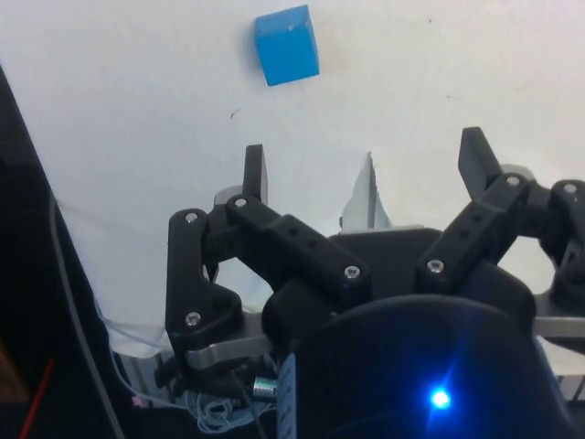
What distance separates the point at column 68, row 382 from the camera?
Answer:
It's about 1.060 metres away.
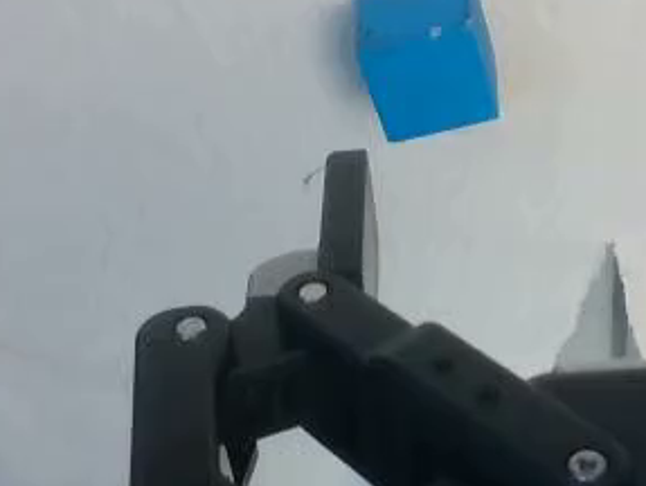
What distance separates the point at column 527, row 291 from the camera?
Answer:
It's about 0.718 metres away.
